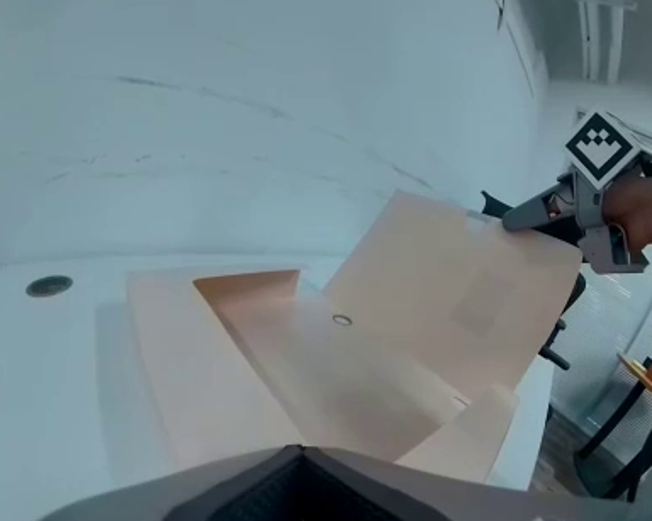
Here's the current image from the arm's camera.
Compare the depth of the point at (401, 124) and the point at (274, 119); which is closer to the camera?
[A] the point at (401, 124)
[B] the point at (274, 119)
[B]
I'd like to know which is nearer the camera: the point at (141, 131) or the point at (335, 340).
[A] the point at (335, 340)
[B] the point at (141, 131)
[A]
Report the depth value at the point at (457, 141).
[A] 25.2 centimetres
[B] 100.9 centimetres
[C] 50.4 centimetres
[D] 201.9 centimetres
[B]
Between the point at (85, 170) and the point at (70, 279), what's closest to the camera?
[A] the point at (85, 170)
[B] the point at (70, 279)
[B]
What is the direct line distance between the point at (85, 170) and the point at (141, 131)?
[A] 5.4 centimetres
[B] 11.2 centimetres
[B]
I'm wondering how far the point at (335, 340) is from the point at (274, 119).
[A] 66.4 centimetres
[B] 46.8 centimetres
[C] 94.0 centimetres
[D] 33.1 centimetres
[B]
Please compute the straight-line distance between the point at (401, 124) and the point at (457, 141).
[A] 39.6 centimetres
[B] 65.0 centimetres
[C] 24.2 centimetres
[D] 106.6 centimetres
[A]
